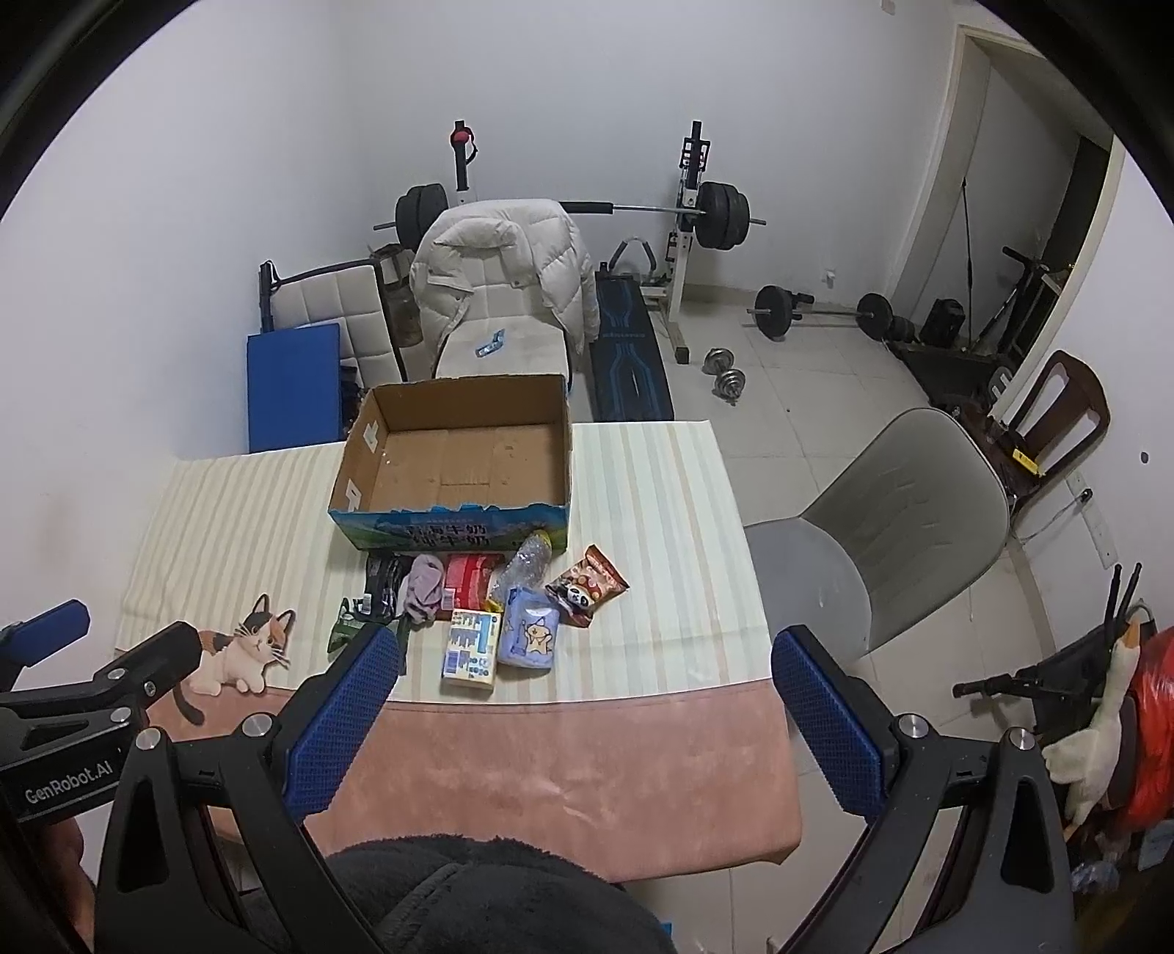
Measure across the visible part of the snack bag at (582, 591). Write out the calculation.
Physical span: about 9.1 cm
Opposite edges: (562, 611), (611, 565)
Span in the image = sqrt((611 - 562)^2 + (611 - 565)^2) = 67 px
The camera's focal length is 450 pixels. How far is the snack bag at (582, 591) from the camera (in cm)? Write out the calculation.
Distance from the camera = focal length * physical span / span in the image = 450 * 9.1 / 67 = 61.1 cm
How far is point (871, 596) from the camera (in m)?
0.907
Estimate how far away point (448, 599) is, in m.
0.583
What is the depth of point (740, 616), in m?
0.605
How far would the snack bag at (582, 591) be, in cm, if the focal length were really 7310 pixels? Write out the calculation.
Distance from the camera = focal length * physical span / span in the image = 7310 * 9.1 / 67 = 992.9 cm
